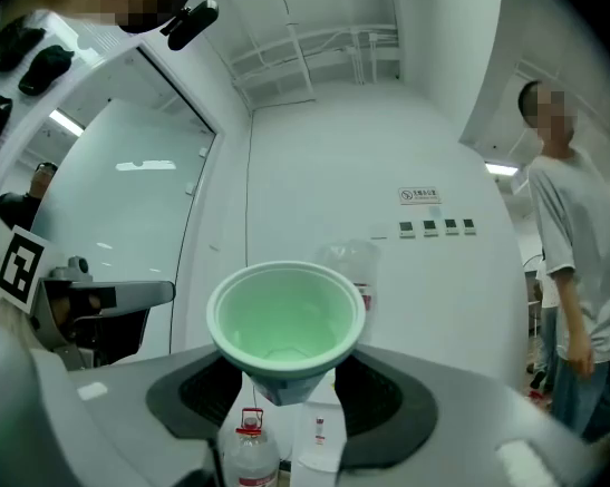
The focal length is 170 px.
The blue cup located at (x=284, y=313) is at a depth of 94 millimeters.
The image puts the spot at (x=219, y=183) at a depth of 1143 millimeters.
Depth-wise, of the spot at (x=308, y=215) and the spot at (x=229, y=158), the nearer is the spot at (x=308, y=215).
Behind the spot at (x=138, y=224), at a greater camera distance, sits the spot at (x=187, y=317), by 136 millimeters.
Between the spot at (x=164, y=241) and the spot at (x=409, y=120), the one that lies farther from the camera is the spot at (x=409, y=120).
